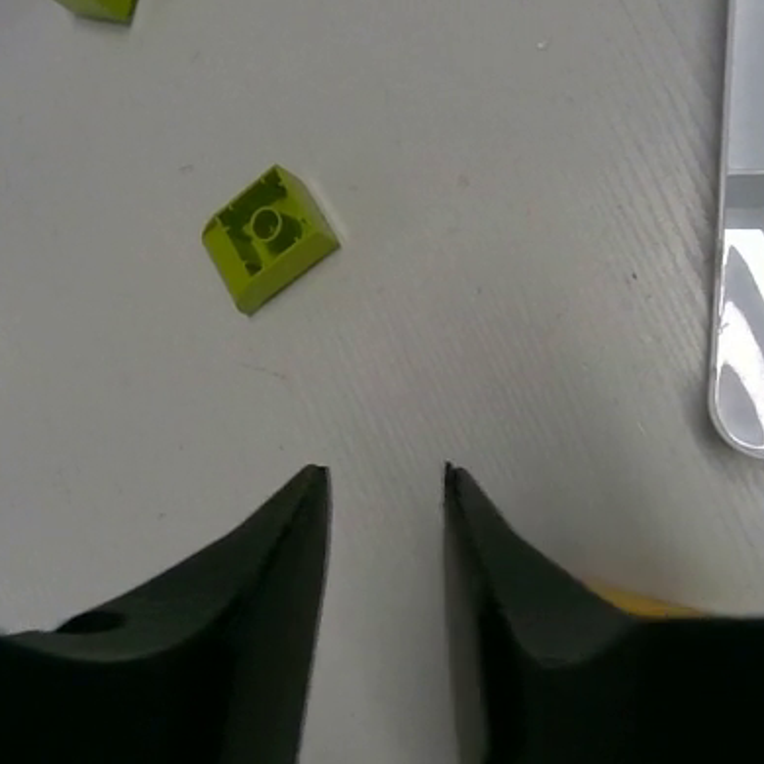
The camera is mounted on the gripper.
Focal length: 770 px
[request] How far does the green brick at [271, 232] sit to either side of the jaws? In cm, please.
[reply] left: 5.0
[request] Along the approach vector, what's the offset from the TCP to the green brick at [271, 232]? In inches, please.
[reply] 5.9
